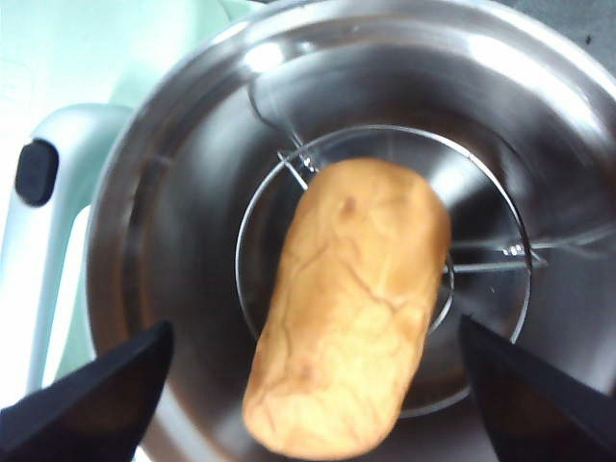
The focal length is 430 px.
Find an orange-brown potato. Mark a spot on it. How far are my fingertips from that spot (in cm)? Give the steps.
Where the fingertips would meet: at (319, 333), depth ≈ 12.3 cm
Orange-brown potato: at (348, 304), depth ≈ 11.0 cm
Ahead = object depth − fingertip depth = 11.0 − 12.3 = -1.3 cm
Right of the fingertips ≈ 0.7 cm
Down from the fingertips ≈ -1.1 cm
Distance = √(ahead² + right² + down²) = √((-1.3)² + 0.7² + (-1.1)²) = 1.8 cm
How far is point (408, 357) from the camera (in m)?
0.111
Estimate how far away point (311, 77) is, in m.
0.130
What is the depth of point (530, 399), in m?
0.087
